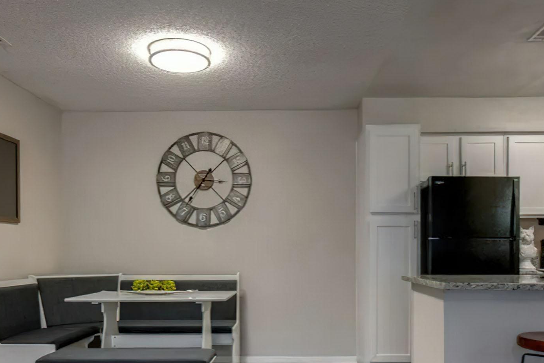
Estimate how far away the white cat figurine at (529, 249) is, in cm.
457.0
